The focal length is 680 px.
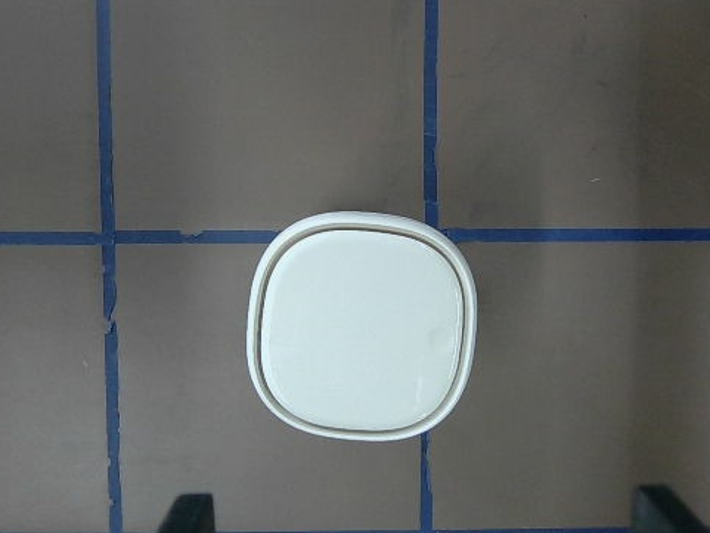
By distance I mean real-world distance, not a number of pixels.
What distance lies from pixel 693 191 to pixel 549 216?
112mm

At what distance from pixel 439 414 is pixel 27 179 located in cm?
35.1

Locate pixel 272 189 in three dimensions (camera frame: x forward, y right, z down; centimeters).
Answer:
(51.8, -6.3, -5.8)

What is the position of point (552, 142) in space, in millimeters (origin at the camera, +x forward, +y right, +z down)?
(514, 151, -94)

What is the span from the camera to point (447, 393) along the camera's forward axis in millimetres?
397

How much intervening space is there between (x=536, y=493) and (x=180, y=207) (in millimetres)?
359

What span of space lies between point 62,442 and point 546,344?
38.6cm

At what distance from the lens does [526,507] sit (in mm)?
546

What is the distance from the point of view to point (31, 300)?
1.727 ft

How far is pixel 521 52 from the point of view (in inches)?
19.92

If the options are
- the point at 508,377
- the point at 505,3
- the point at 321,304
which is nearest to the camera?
the point at 321,304

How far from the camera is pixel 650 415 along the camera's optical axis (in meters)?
0.54

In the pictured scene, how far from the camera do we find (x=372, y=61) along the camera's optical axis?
50.7 centimetres

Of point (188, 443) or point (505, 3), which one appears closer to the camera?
point (505, 3)

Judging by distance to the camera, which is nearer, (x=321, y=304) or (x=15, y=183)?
(x=321, y=304)

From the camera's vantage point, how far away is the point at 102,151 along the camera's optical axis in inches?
20.18

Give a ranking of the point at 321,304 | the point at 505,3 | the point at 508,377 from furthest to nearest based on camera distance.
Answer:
the point at 508,377 > the point at 505,3 > the point at 321,304

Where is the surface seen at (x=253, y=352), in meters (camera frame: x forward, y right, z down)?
(0.402, -0.059, 0.050)

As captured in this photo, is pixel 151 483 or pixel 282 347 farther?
pixel 151 483

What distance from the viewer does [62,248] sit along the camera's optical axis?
52.1cm

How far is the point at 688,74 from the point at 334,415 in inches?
14.47

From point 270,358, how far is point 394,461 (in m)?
0.19

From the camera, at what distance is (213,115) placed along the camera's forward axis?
0.51 meters
